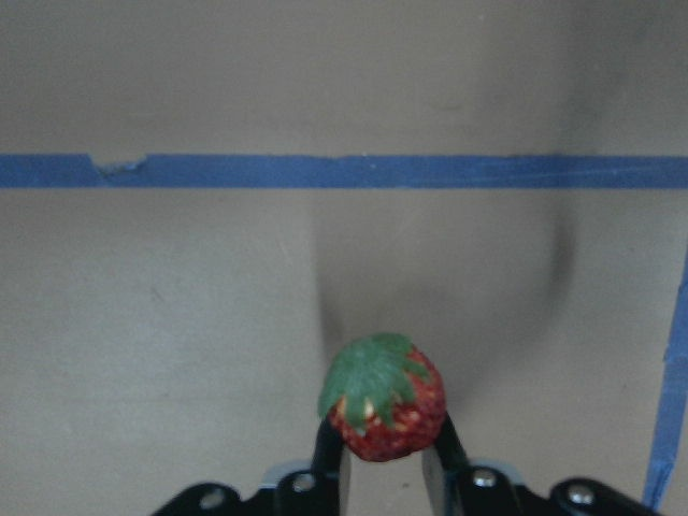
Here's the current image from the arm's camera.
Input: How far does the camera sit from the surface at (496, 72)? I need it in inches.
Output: 5.8 in
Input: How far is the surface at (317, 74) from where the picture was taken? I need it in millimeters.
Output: 145 mm
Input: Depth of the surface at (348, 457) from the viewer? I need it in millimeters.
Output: 135 mm
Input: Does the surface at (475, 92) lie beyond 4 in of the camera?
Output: yep
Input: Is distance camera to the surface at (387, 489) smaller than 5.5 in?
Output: nope
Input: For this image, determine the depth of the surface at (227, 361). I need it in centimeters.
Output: 16.4 cm
